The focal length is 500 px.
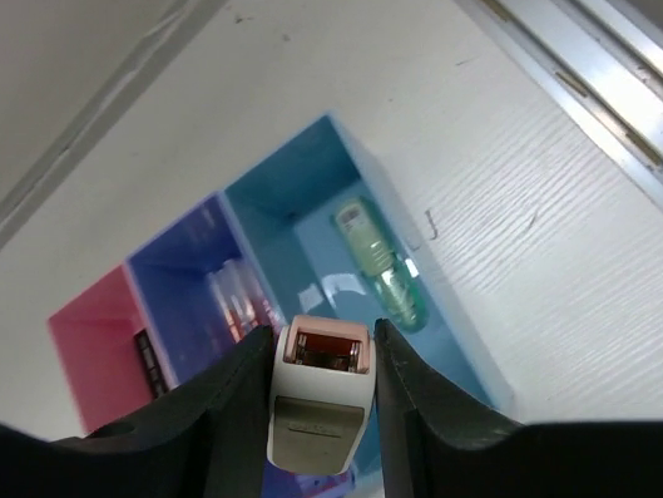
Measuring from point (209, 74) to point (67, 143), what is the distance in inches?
6.14

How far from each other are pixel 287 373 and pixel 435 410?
0.184 ft

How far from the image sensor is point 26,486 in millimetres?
39

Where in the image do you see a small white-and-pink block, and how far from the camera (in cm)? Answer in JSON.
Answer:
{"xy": [312, 424], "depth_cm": 13.6}

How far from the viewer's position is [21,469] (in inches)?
1.51

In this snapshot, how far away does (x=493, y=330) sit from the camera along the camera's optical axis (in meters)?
0.272

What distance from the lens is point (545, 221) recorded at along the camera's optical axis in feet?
0.881

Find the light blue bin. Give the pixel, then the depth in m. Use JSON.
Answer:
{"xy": [301, 221], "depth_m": 0.323}

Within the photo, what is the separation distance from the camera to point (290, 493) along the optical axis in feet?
0.905

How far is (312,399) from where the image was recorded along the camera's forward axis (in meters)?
0.129

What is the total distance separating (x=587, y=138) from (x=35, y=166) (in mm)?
443

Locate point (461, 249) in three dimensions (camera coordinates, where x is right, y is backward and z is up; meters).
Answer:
(0.075, -0.284, 0.000)

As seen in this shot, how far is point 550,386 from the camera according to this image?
257mm

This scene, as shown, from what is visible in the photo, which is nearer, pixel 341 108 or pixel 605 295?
pixel 605 295

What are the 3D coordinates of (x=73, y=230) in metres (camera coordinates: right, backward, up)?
(-0.213, -0.412, 0.015)

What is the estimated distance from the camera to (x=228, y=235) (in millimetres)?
309

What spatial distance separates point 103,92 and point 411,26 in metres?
0.268

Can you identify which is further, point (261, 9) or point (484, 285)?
point (261, 9)

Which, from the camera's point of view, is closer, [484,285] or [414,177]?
[484,285]
